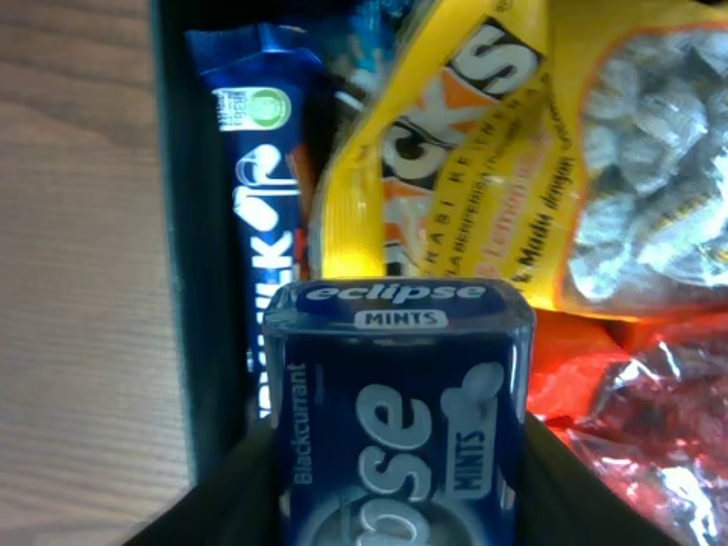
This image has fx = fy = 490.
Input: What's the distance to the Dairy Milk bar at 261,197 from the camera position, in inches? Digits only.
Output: 5
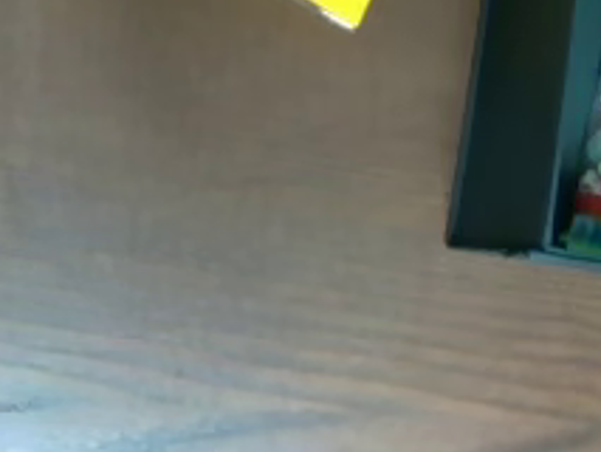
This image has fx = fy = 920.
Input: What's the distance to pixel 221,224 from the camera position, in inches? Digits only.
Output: 14
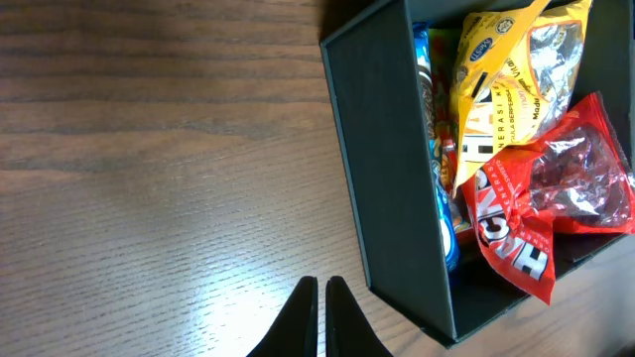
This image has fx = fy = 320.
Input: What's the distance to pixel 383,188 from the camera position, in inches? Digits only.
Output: 8
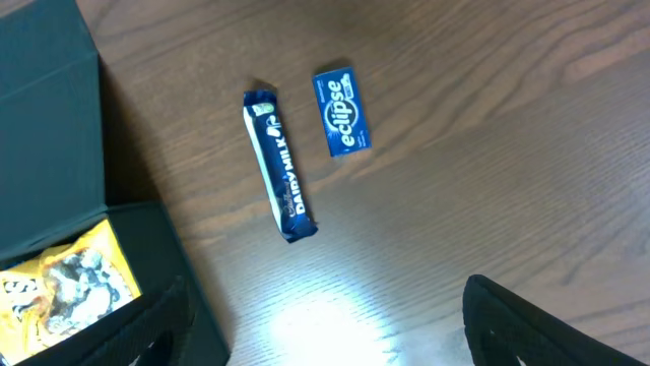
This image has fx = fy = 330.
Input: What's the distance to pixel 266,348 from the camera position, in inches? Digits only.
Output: 13
